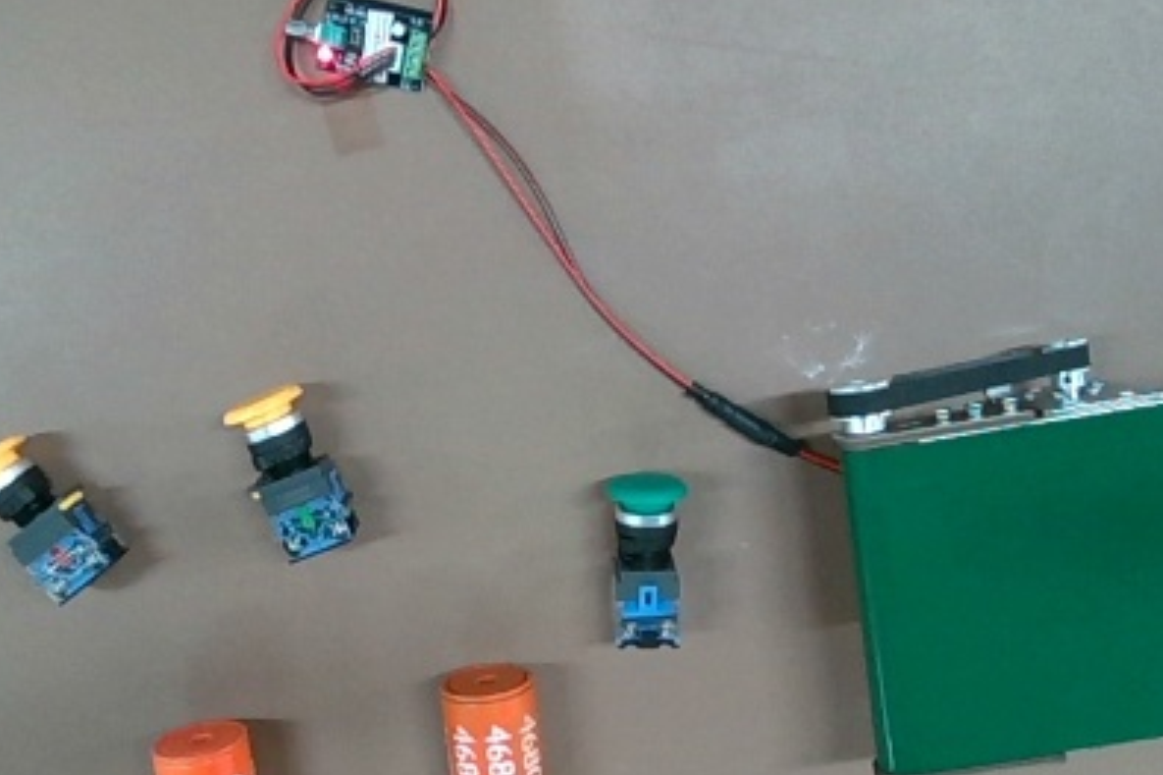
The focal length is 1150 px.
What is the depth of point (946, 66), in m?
0.517
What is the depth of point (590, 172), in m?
0.529
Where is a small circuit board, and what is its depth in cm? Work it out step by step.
Pixel: (363, 30)
Edges: (319, 29), (426, 52)
Size in the image = √((426 − 319)² + (52 − 29)²) = 109 px
True size ≈ 4.9 cm
Depth = focal length × true size / size in the image = 1150 × 4.9 / 109 = 51.7 cm
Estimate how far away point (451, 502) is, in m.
0.559
